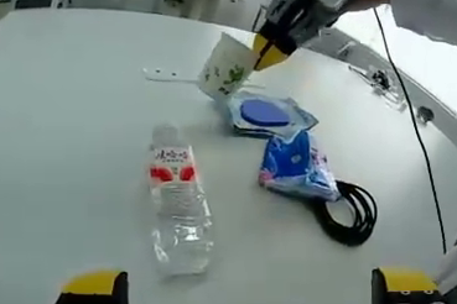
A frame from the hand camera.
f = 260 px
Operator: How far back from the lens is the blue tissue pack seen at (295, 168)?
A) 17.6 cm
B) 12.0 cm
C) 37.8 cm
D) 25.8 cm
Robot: C
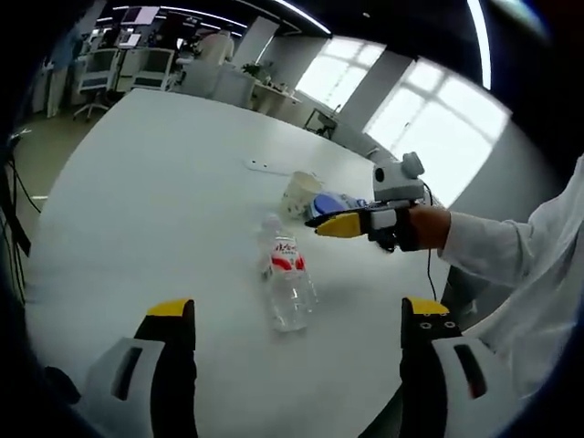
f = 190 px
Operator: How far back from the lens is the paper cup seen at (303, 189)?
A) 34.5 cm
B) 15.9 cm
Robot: A
